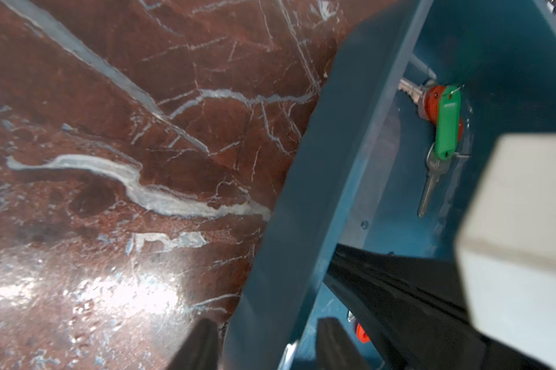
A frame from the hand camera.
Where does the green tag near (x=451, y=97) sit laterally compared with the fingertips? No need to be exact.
13 centimetres right, roughly.
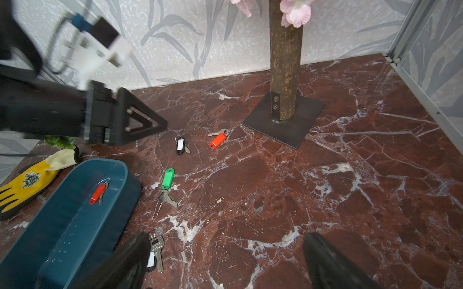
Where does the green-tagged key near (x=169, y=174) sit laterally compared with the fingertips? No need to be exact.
13 centimetres left, roughly.
